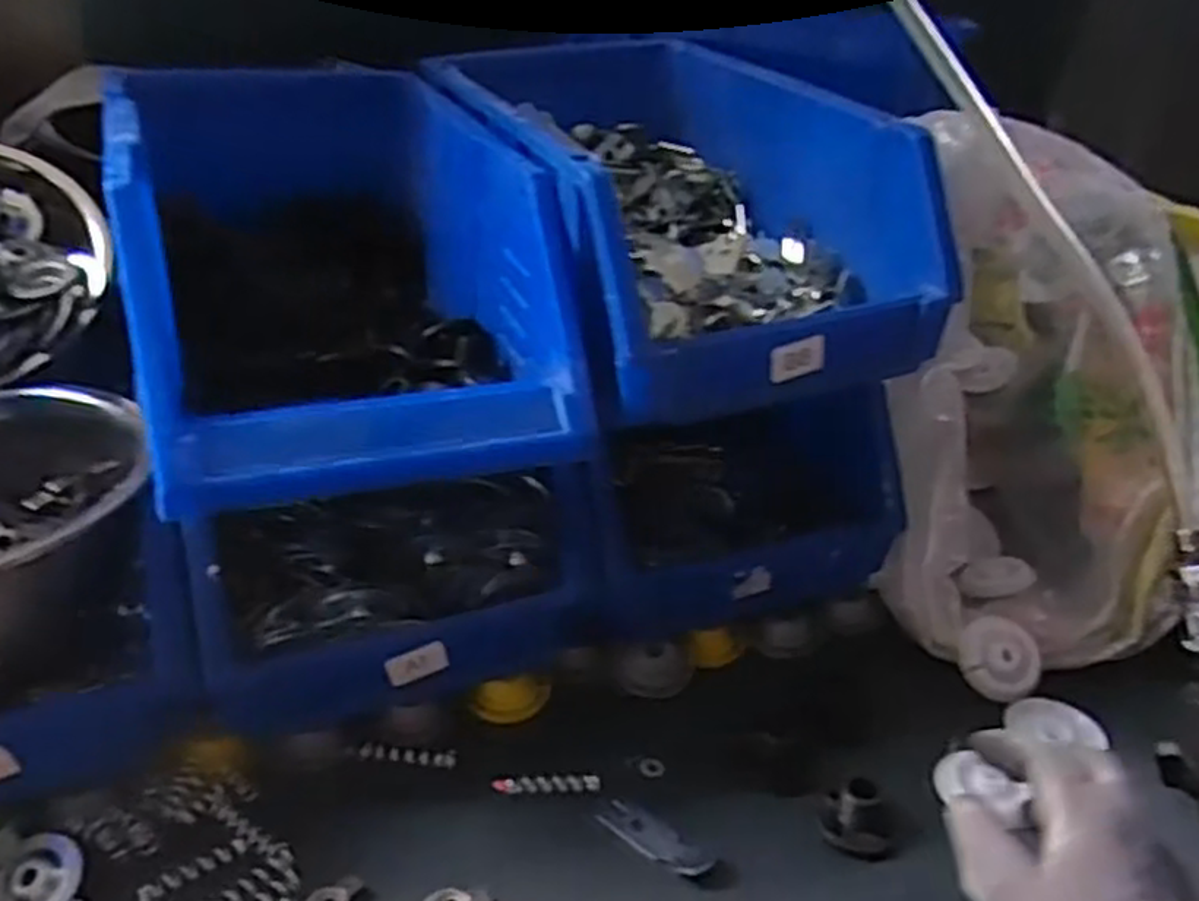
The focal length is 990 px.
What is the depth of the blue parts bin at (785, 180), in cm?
61.4
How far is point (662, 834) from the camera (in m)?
0.480
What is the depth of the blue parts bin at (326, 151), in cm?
55.0
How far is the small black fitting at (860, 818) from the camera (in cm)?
48.6
